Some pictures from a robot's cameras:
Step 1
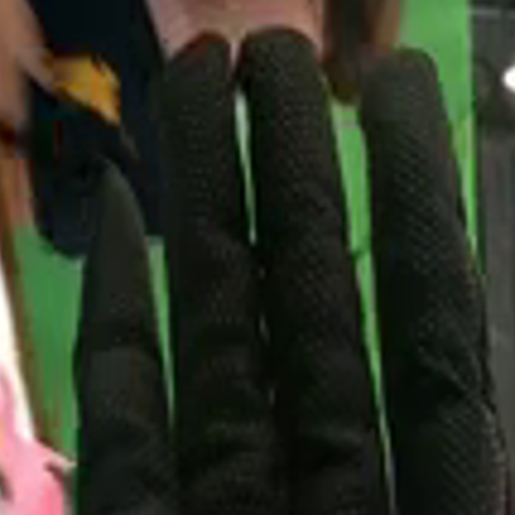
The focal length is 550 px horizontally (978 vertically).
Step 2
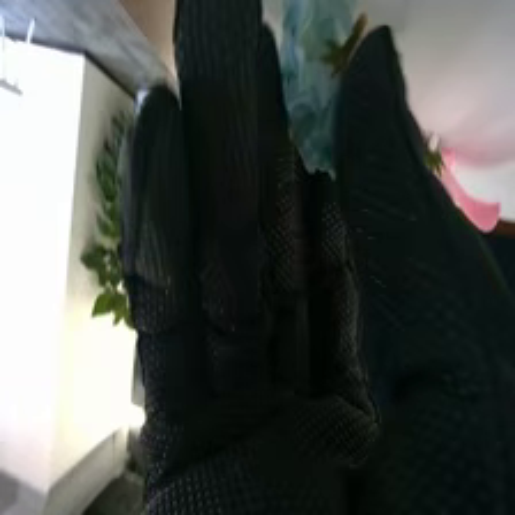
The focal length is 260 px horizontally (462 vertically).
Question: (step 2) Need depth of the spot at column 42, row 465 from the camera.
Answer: 2.20 meters

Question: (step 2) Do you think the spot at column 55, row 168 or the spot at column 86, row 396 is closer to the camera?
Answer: The spot at column 55, row 168

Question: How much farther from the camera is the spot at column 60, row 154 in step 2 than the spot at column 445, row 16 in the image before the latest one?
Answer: 0.74 meters

